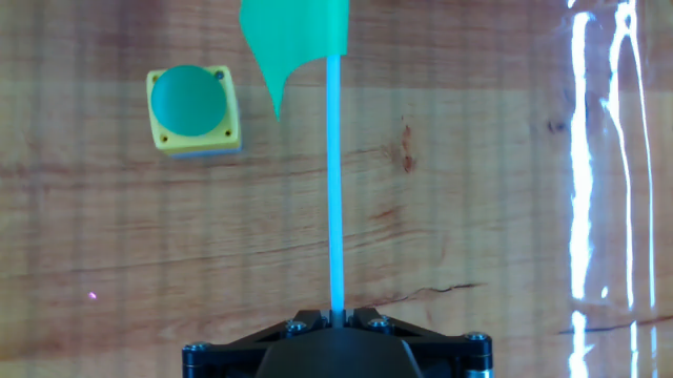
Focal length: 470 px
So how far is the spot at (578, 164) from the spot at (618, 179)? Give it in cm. 5.3 centimetres.
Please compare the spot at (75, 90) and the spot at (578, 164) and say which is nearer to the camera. The spot at (75, 90).
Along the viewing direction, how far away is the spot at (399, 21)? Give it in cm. 52.1 centimetres.
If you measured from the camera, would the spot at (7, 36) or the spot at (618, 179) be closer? The spot at (7, 36).
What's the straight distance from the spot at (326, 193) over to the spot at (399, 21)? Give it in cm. 20.5 centimetres.
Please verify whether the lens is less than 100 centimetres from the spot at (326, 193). Yes.
